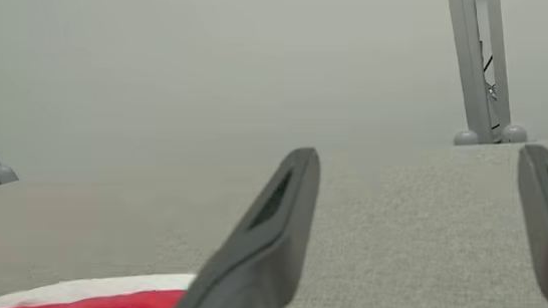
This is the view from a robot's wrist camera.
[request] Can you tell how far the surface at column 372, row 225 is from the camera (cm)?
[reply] 35.8cm.
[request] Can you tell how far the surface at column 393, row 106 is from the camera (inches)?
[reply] 29.5in.
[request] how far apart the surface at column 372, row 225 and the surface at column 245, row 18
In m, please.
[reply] 0.514m.
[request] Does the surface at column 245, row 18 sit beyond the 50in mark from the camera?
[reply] No.
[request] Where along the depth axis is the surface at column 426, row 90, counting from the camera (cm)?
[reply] 71.3cm.
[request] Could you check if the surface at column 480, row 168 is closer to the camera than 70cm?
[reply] Yes.
